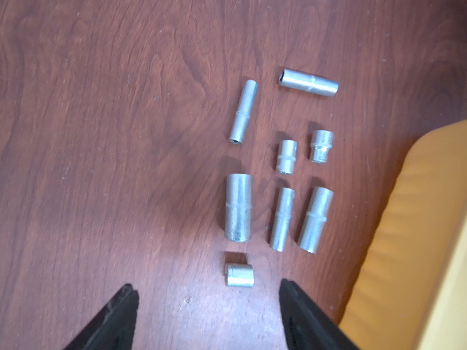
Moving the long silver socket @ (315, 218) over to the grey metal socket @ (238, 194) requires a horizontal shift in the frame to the left.
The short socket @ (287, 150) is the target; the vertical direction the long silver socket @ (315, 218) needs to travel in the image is up.
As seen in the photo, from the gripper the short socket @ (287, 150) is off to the right.
